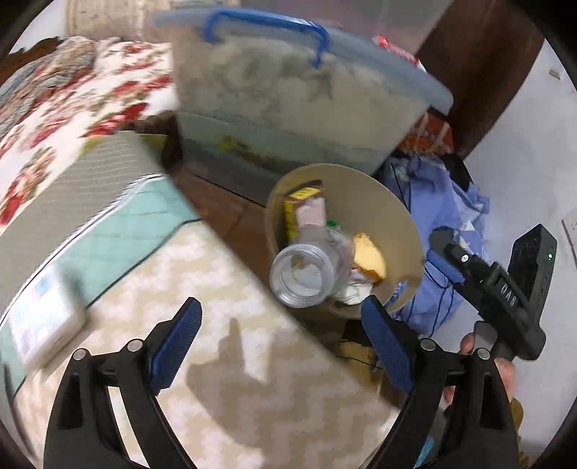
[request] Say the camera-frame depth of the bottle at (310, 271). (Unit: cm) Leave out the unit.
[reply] 14.8
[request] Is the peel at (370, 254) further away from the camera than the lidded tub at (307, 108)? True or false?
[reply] true
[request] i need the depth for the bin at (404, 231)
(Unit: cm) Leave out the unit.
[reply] 29.2
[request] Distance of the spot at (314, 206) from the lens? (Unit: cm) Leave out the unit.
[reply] 28.4
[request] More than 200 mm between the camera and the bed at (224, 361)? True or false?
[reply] false
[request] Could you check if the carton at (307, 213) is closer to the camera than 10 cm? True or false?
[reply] false
